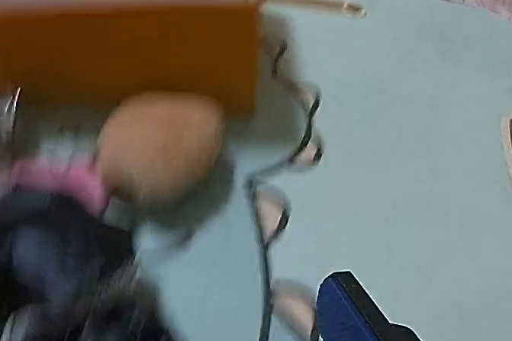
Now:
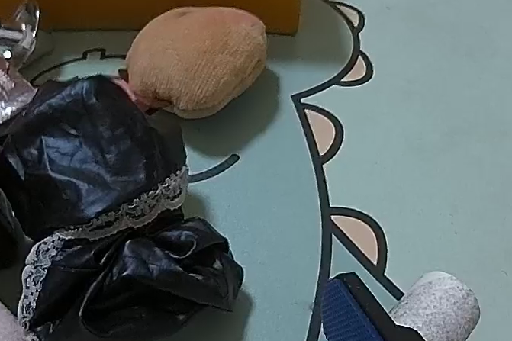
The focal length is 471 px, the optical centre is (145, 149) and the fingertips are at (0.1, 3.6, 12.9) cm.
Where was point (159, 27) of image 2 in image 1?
[122, 122]
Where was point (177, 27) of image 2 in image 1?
[137, 125]
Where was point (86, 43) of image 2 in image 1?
[62, 118]
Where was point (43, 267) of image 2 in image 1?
out of view
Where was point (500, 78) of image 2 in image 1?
[449, 152]
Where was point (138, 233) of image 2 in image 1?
[95, 316]
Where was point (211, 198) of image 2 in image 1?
[164, 277]
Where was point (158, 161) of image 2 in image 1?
[112, 260]
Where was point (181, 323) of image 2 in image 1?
out of view
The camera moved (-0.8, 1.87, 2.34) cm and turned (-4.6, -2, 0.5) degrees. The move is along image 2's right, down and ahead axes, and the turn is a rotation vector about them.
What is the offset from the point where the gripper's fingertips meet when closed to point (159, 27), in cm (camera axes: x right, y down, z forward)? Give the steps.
Match in image 1: (122, 122)
Lens distortion: small
Without the rotation = (122, 122) rotated by (4.6, 2, -0.5) degrees = (138, 84)
Parallax in y = 84 - 27 = 57 px
Pixels from centre = 84 - 149 = -65 px
Depth = (focal length · move down - pixels from centre · move ahead) / parallax = (471 · 1.87 - (-65) · 2.34) / 57 = (880.77 - (-152.1)) / 57 = 1032.87 / 57 = 18.1 cm
Right of the camera = (x - centre x) · depth / focal length = (159 - 145) · 18.1 / 471 = 0.5 cm
Down from the camera = (y - centre y) · depth / focal length = (27 - 149) · 18.1 / 471 = -4.7 cm
Offset = (right, down, depth) - fingertips = (0.5, -4.7, 18.1) - (0.1, 3.6, 12.9) = (0.4, -8.3, 5.2) cm
Between the fingers? no
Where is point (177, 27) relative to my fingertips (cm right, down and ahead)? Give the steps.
Match in image 1: (137, 125)
Lens distortion: small
Without the rotation = (137, 125) rotated by (4.6, 2, -0.5) degrees = (153, 87)
Parallax in y = 87 - 27 = 60 px
Pixels from centre = 87 - 149 = -62 px
Depth = (focal length · move down - pixels from centre · move ahead) / parallax = (471 · 1.87 - (-62) · 2.34) / 60 = (880.77 - (-145.08)) / 60 = 1025.85 / 60 = 17.1 cm
Right of the camera = (x - centre x) · depth / focal length = (177 - 145) · 17.1 / 471 = 1.2 cm
Down from the camera = (y - centre y) · depth / focal length = (27 - 149) · 17.1 / 471 = -4.4 cm
Offset = (right, down, depth) - fingertips = (1.2, -4.4, 17.1) - (0.1, 3.6, 12.9) = (1.1, -8.0, 4.2) cm
Between the fingers? no
